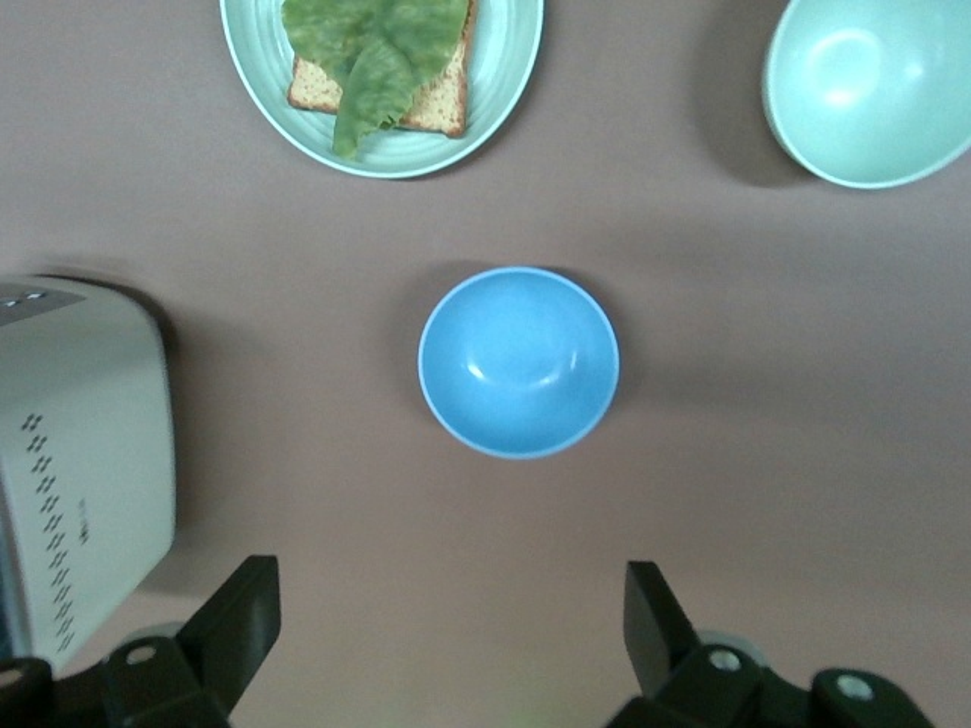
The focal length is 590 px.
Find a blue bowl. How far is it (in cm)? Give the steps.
Location: (518, 349)
Endpoints: (417, 363), (618, 363)
Size in the image = 618 − 417 = 201 px
Real size ≈ 13.6 cm
Depth = focal length × real size / size in the image = 590 × 13.6 / 201 = 39.9 cm
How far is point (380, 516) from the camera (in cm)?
50.4
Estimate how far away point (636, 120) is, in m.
0.392
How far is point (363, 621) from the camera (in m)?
0.542
